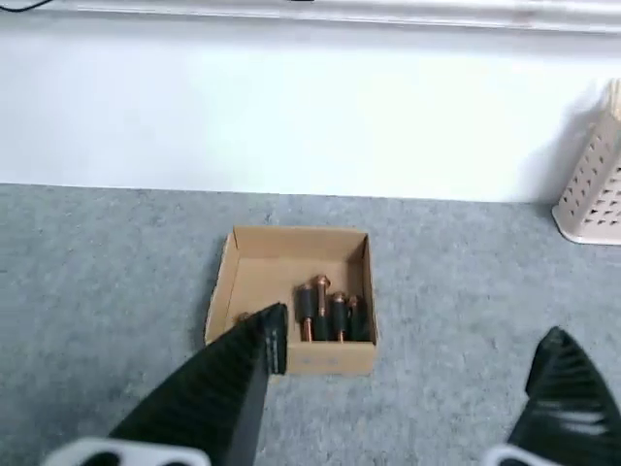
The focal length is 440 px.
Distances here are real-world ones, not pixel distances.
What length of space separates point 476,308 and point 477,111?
0.759 ft

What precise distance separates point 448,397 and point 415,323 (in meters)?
0.082

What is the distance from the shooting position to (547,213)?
59.9cm

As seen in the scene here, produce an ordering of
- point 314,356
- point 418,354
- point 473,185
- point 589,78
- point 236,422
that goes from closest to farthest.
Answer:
point 236,422 → point 314,356 → point 418,354 → point 589,78 → point 473,185

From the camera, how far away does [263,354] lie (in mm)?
107

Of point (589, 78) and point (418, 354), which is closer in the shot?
point (418, 354)

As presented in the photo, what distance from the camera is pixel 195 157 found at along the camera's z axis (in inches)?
22.68

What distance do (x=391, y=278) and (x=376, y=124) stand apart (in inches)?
7.40

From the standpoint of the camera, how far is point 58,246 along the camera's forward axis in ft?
1.730

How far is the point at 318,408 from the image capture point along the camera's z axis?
1.310ft

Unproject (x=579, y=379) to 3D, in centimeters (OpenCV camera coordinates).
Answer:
(5.4, 3.0, 9.2)

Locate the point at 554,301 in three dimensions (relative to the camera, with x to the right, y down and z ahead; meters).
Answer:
(0.261, 0.077, 0.494)

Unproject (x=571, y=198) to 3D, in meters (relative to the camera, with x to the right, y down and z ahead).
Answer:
(0.319, -0.044, 0.562)

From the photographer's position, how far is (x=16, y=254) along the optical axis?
51.6 cm

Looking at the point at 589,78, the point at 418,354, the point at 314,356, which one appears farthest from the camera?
the point at 589,78

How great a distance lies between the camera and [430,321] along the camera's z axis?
0.470 metres

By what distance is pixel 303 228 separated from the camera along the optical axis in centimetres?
48.9

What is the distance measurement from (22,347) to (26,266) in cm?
11.2

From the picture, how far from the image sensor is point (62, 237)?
1.764 ft

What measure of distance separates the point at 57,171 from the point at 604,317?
0.698m

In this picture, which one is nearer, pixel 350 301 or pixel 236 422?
pixel 236 422

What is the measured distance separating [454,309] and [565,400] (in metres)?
0.411

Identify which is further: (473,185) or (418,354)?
(473,185)
